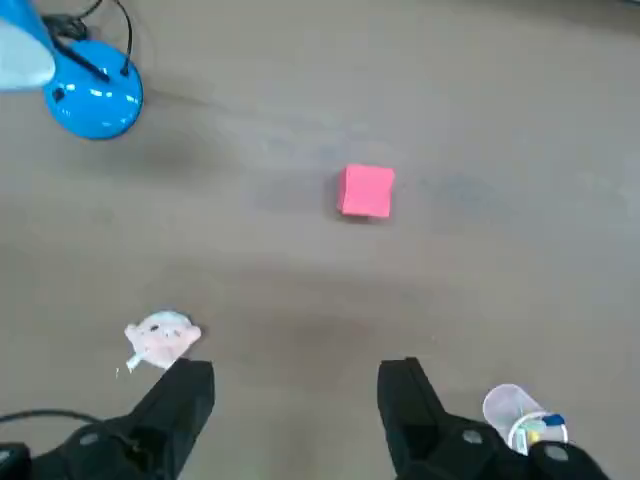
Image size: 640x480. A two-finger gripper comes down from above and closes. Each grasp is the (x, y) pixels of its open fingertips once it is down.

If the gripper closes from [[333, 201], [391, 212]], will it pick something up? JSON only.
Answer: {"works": true}

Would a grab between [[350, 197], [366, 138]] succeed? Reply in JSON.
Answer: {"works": false, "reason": "finger_hits_object"}

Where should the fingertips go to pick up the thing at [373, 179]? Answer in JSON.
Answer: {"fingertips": [[335, 187], [394, 195]]}

